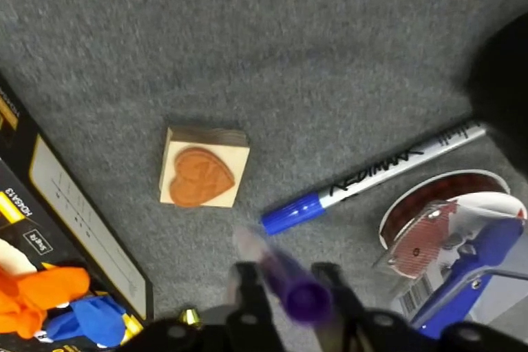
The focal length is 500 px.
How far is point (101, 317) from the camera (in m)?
0.36
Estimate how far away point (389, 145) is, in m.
0.35
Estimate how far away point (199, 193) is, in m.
0.34
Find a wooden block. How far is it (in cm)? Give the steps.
Position in the image: (206, 151)
Edge pixels: (162, 165), (244, 169)
Size in pixels = √((244 − 162)² + (169 − 165)²) = 82 px
True size ≈ 5.5 cm
Distance = focal length × true size ÷ size in pixels = 500 × 5.5 ÷ 82 = 33.5 cm
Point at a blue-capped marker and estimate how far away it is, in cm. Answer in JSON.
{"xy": [303, 209], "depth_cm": 37.4}
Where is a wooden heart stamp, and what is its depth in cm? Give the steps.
Position in the image: (202, 181)
Edge pixels: (169, 190), (221, 161)
Size in pixels = √((221 − 169)² + (190 − 161)²) = 60 px
True size ≈ 4.1 cm
Distance = focal length × true size ÷ size in pixels = 500 × 4.1 ÷ 60 = 34.2 cm
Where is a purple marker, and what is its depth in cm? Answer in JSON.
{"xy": [303, 296], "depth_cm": 14.7}
